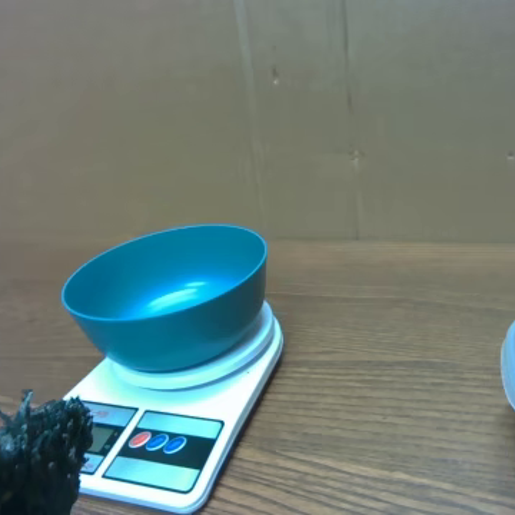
From which side should air be blown at the scale at (170, 417) to move it toward the photo's middle, left or right? -> Left
To centre the deep bright-blue round bowl at (165, 298) in the shot, which way should the camera pan, left or right? -> Left
